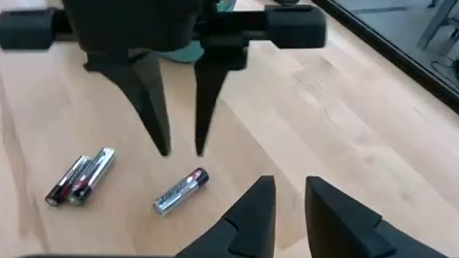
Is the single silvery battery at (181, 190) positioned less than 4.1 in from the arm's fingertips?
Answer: nope
